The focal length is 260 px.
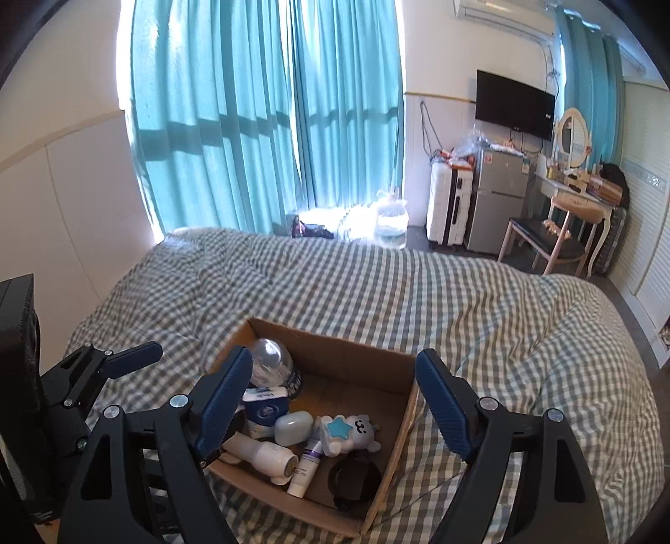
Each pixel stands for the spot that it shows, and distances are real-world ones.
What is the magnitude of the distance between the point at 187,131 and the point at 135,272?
2.466ft

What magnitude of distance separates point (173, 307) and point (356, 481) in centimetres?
42.5

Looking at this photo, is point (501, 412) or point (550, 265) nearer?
point (501, 412)

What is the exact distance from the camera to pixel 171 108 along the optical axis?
0.779 meters

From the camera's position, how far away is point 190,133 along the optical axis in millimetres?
924

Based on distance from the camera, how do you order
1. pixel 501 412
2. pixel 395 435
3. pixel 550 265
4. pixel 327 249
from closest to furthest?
pixel 501 412 → pixel 395 435 → pixel 327 249 → pixel 550 265

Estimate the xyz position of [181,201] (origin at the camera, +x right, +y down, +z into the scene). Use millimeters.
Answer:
(-724, -378, 1030)

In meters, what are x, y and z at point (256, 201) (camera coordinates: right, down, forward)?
(-0.519, -0.531, 1.614)

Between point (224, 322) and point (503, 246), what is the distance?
1.647 meters

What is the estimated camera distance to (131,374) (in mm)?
282

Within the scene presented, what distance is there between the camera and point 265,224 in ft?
5.737

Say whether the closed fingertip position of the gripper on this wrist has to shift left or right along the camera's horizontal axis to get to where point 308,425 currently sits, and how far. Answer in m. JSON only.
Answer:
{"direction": "left", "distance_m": 0.032}

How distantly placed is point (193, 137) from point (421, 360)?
51.38 inches

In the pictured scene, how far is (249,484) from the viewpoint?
0.193 m

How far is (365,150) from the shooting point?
2.030 meters

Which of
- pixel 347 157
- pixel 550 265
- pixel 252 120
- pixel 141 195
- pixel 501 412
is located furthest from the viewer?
pixel 347 157

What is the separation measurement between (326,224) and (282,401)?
1.920 metres

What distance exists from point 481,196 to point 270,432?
72.61 inches

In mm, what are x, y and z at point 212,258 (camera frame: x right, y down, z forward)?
(-315, -58, 613)

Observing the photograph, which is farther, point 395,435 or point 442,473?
point 395,435

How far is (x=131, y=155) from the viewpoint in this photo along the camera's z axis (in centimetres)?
61.5

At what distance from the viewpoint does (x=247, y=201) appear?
1509 mm

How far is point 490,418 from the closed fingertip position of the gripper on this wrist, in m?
0.083

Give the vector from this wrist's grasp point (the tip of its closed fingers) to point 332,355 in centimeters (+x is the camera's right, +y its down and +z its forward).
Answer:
(-0.4, 5.2, 17.0)

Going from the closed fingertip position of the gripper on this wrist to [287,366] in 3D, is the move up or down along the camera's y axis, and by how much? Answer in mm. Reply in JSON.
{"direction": "down", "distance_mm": 65}

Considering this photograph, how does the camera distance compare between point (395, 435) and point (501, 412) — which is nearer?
point (501, 412)

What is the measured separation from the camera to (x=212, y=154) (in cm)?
111.1
